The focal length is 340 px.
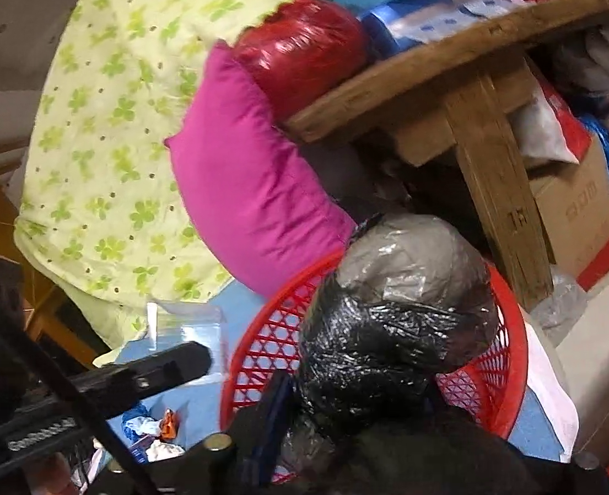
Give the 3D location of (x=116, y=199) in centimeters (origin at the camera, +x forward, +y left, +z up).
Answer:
(112.2, 70.6, 19.4)

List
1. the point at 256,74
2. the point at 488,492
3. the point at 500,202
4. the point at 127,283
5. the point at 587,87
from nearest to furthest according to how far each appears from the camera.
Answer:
the point at 488,492, the point at 256,74, the point at 500,202, the point at 587,87, the point at 127,283

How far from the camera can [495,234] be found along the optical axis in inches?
19.76

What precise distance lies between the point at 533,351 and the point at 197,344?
1.044 feet

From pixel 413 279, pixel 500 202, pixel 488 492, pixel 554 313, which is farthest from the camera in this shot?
pixel 554 313

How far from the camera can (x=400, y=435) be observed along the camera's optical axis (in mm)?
79

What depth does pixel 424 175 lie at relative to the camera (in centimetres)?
92.9

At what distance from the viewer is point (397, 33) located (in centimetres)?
39.3

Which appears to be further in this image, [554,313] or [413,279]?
[554,313]

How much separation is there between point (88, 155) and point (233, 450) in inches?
53.09

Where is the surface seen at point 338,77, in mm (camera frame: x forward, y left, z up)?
(421, -39, 234)

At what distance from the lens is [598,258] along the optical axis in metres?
0.633

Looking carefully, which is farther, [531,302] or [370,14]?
[531,302]

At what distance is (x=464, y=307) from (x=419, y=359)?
1.9 cm

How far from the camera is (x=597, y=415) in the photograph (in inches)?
15.56

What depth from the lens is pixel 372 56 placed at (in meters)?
0.448

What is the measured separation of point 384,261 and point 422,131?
1.337 feet

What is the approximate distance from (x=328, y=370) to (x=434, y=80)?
0.439m

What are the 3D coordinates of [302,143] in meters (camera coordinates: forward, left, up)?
(0.392, 0.004, 0.124)

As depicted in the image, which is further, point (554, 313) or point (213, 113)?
point (554, 313)

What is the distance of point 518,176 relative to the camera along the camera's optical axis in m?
0.468

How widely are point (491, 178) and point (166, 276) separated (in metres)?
1.007

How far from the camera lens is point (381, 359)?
0.089 meters
